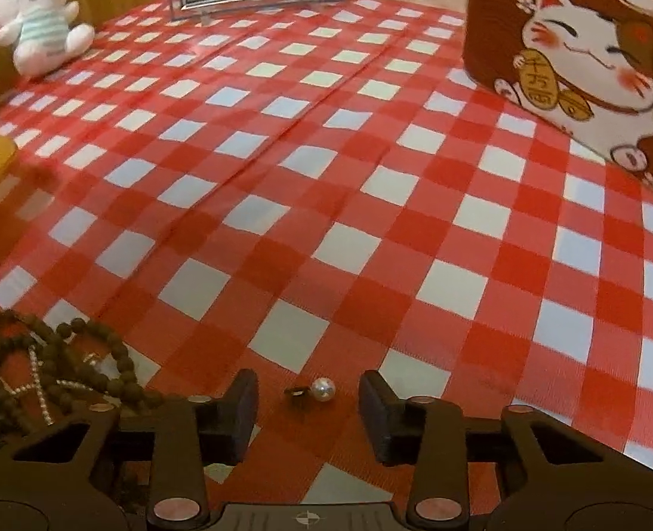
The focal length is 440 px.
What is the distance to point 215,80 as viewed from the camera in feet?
1.20

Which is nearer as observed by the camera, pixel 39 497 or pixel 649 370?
pixel 39 497

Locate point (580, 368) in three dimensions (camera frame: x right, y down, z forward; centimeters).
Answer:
(11.1, 4.4, 16.8)

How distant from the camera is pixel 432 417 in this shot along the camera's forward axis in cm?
8.6

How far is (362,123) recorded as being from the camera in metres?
0.30

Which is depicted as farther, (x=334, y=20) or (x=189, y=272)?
(x=334, y=20)

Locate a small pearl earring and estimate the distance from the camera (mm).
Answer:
[317,388], 167 mm

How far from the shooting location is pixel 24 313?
8.02 inches

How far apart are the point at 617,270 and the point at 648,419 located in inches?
3.32

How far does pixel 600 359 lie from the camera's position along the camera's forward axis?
169mm

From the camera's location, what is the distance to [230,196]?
0.829 ft

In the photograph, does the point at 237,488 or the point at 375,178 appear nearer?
the point at 237,488

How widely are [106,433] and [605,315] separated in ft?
0.68

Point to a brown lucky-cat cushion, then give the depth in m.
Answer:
(612, 16), 0.208 m

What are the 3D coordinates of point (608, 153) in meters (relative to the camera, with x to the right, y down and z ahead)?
(0.197, -0.078, 0.260)

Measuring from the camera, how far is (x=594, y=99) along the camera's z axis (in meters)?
0.25

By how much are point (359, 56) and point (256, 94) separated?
0.11 metres

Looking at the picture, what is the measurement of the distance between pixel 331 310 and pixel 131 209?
144mm

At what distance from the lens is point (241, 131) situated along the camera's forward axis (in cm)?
30.2
